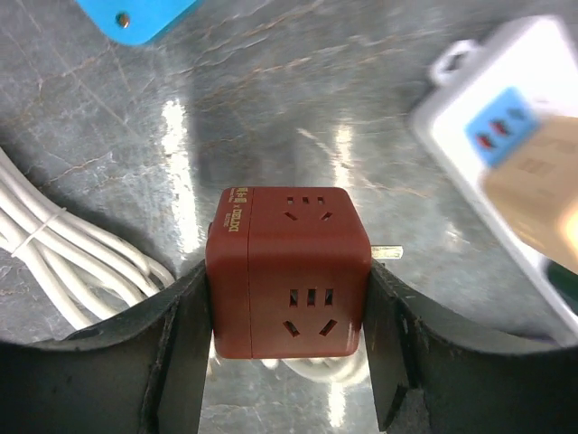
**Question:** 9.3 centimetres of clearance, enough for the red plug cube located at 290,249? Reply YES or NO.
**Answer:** YES

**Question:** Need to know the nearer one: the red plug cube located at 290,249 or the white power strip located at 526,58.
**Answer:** the red plug cube

